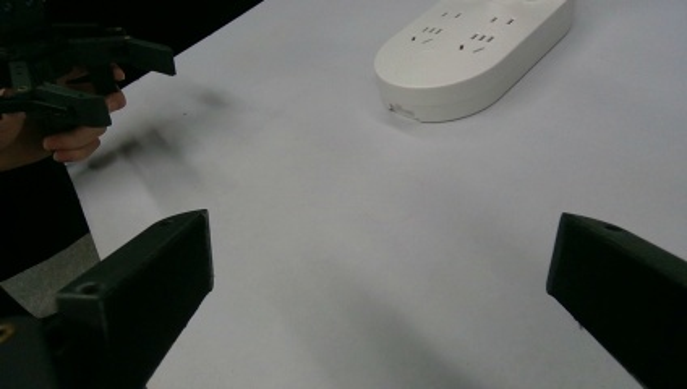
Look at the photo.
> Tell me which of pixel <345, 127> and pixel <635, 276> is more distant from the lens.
Pixel <345, 127> is the more distant one.
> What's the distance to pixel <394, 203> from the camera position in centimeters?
21.4 centimeters or so.
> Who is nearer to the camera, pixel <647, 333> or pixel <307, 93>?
Should be pixel <647, 333>.
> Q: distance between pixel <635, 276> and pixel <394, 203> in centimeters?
Best guess: 14.9 centimeters.
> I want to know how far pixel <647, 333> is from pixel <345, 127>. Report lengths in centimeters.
Estimated: 23.3 centimeters.
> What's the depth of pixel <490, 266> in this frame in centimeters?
Its depth is about 17.0 centimeters.
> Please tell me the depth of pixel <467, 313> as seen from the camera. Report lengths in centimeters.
Looks like 15.9 centimeters.
